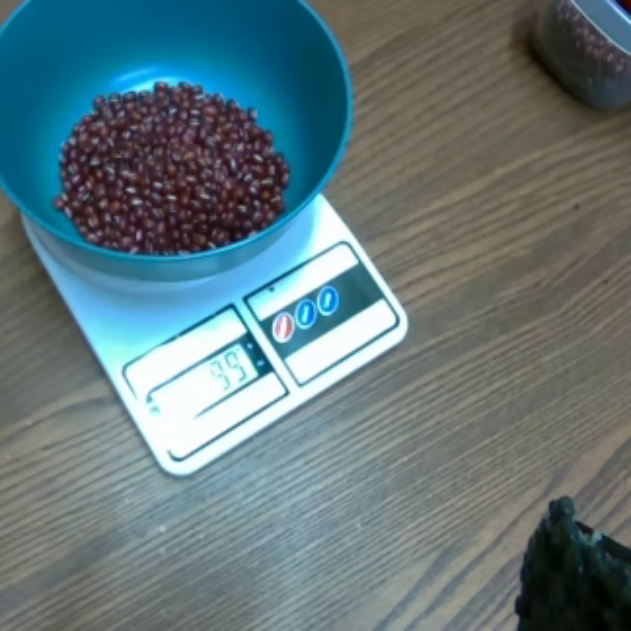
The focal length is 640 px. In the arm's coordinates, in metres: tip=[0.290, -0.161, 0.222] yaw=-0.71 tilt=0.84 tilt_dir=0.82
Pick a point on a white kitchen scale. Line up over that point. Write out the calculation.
White kitchen scale: at (252, 361)
Going straight down, the gripper lands at: (211, 566)
Gap right in the picture: about 0.019 m
Gap up in the picture: about 0.099 m
Picture right, in the arm's axes = (cos(yaw), sin(yaw)) = (cos(-0.71), sin(-0.71)) = (0.758, -0.652)
Picture up, in the arm's axes = (-sin(yaw), cos(yaw)) = (0.652, 0.758)
Move = gap right * picture right + gap up * picture up = 0.019 * (0.758, -0.652) + 0.099 * (0.652, 0.758) = (0.079, 0.063) m
Target = tip + move = (0.290, -0.161) + (0.079, 0.063) = (0.369, -0.098) m
Distance to move = sqrt(0.079^2 + 0.063^2) = 0.101 m
Lined up to begin with (within 0.02 m)? 0.101 >= 0.02, so no
